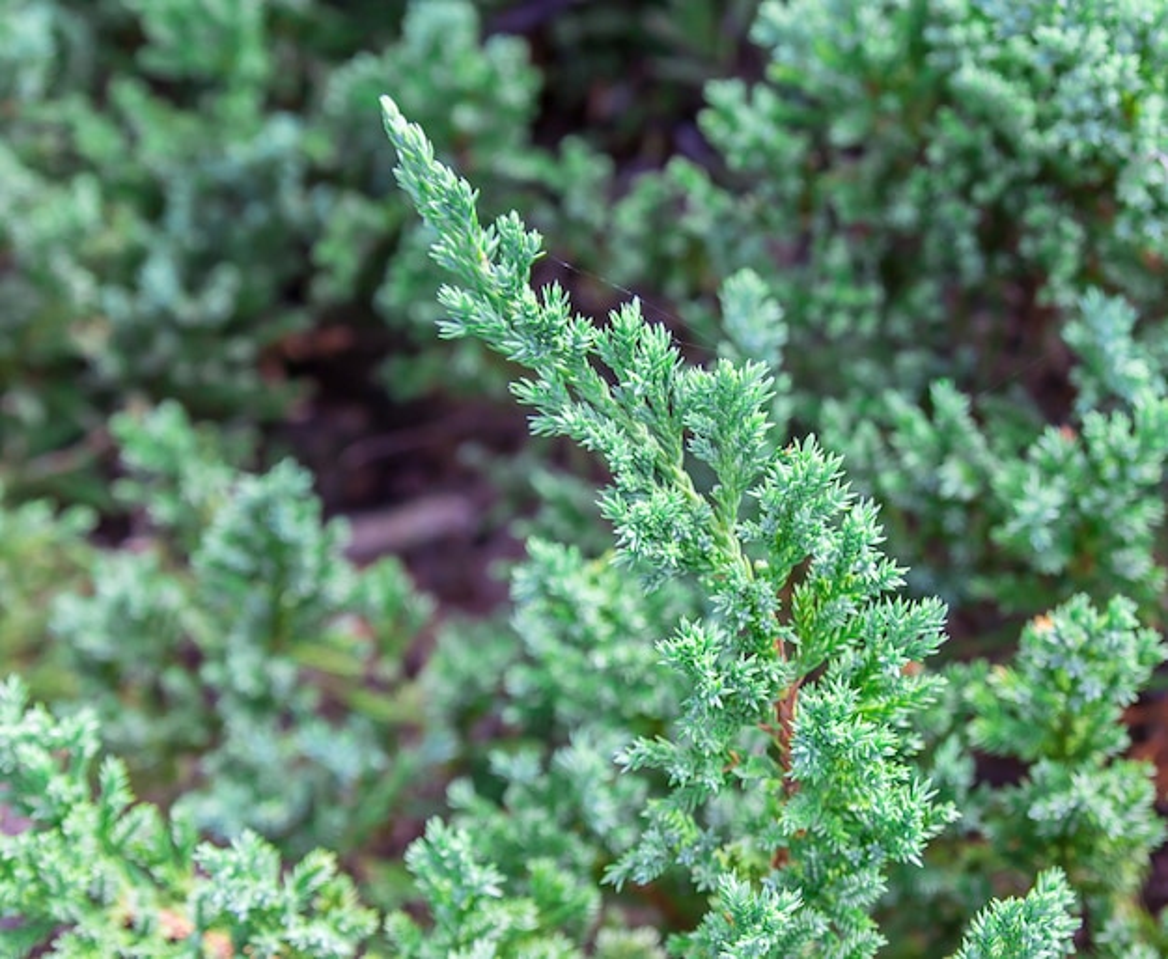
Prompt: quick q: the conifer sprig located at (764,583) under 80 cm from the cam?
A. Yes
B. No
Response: A.

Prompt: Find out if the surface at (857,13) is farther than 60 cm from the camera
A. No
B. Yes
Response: A.

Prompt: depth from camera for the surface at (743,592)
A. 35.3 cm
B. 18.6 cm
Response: A.

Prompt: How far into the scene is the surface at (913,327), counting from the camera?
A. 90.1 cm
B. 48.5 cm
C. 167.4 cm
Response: B.

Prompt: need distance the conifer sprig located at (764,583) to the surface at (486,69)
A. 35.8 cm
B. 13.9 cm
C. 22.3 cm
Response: C.

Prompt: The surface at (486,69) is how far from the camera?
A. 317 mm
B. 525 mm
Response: B.

